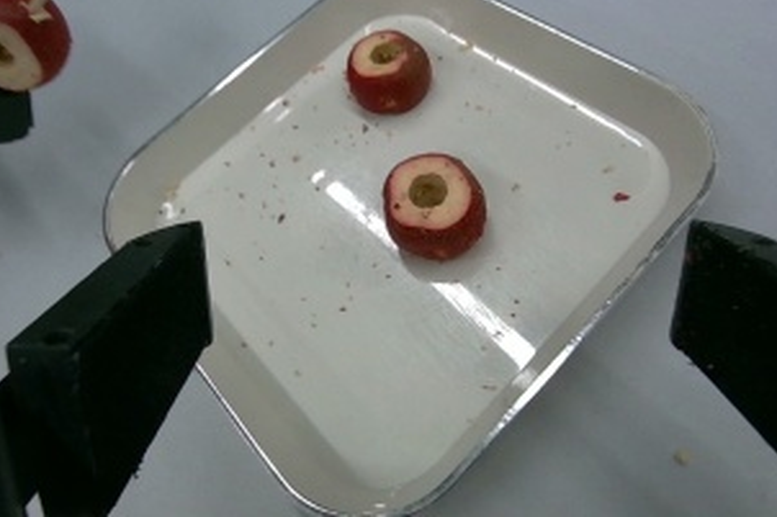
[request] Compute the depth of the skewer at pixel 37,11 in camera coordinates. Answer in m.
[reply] The camera is 0.156 m from the skewer at pixel 37,11.
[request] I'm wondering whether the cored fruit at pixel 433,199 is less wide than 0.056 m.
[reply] Yes.
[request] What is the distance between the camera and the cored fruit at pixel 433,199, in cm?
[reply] I'd say 15.7 cm.
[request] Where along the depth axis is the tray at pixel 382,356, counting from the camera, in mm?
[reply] The tray at pixel 382,356 sits about 157 mm away.
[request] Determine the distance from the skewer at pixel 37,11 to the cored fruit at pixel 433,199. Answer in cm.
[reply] About 12.3 cm, straight-line.
